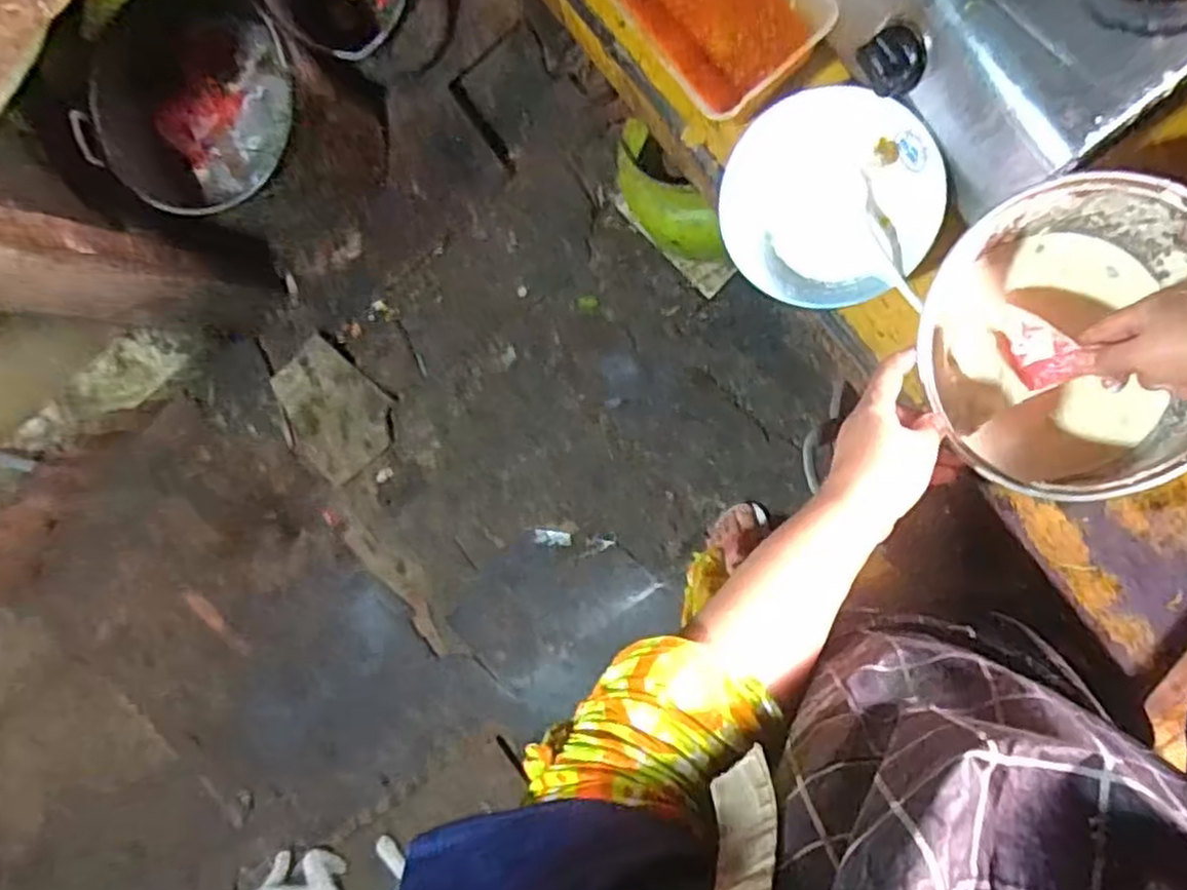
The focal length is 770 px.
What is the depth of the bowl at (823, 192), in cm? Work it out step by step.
Edge pixels: (717, 197), (948, 197)
True size ≈ 17.4 cm
Size in the image = 948 − 717 = 231 px
Depth = focal length × true size / size in the image = 770 × 17.4 / 231 = 58.0 cm
